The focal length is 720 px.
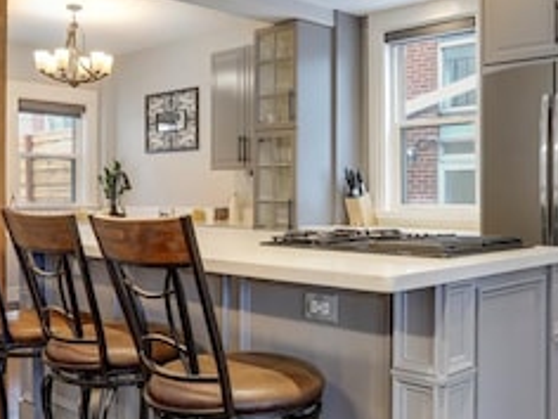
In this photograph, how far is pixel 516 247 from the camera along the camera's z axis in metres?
2.27

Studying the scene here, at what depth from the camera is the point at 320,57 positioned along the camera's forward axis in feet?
17.6

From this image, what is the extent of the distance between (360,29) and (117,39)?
2.82 m

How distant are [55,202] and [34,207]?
0.72 ft

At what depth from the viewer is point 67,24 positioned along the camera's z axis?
22.0 feet

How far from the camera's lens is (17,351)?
8.46 feet

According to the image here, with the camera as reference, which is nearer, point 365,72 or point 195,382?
point 195,382

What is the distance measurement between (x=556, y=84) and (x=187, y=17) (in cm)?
365

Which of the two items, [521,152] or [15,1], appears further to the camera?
[15,1]

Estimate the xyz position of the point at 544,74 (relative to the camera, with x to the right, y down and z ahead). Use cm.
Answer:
(137, -69, 362)

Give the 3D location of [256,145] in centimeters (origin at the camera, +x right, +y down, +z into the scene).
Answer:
(-16, -51, 576)

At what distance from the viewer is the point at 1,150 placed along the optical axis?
3.15m

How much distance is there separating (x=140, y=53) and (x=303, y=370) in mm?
6420

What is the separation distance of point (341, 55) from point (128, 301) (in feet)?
13.1

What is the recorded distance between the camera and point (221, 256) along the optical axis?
2092 millimetres

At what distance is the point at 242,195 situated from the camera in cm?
648

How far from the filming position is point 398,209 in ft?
17.7

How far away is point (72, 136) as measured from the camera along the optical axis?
807 cm

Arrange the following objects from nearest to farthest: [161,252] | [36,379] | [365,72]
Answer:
[161,252], [36,379], [365,72]

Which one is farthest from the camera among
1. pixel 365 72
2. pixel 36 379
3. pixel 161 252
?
pixel 365 72

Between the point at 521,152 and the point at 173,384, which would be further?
the point at 521,152

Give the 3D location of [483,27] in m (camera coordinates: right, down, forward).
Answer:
(1.17, -1.04, 4.03)

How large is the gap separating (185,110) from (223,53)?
3.26 ft
